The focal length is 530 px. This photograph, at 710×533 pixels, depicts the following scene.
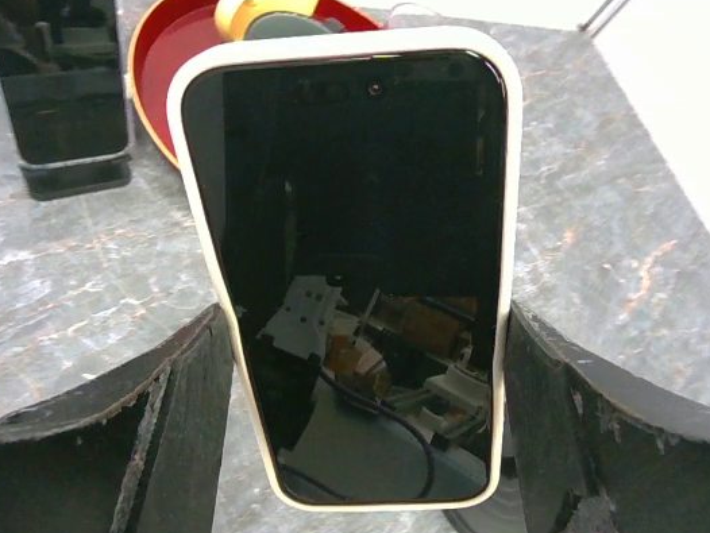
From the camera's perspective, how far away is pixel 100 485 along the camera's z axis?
0.241 feet

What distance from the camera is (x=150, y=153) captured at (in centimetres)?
43.4

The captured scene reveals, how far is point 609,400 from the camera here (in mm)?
80

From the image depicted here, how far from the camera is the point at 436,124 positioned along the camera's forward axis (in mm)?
111

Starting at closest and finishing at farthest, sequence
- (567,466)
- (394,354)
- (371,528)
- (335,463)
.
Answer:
(567,466)
(394,354)
(335,463)
(371,528)

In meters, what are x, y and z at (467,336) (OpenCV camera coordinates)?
(0.030, 0.019, 0.141)

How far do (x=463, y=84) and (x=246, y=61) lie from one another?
4.4 centimetres

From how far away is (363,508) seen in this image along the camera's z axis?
0.18 meters

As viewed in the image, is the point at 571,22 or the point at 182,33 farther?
the point at 571,22

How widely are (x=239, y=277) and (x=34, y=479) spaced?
0.08m

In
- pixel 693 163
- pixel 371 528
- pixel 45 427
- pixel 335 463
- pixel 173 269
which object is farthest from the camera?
pixel 693 163

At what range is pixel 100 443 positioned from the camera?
74 mm

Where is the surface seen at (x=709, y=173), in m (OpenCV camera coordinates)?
(0.501, -0.132, 0.716)

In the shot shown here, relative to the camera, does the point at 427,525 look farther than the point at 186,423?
Yes

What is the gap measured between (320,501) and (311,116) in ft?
0.43

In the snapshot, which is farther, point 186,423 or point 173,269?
point 173,269

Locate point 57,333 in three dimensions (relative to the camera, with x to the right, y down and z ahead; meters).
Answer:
(-0.194, 0.044, 0.354)

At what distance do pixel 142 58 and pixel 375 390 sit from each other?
41.7 centimetres

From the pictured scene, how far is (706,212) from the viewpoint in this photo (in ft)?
2.33

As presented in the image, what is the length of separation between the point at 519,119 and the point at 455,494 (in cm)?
12.5

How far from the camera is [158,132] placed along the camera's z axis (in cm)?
43.8

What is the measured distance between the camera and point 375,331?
5.57 inches

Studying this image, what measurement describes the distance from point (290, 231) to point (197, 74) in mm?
40
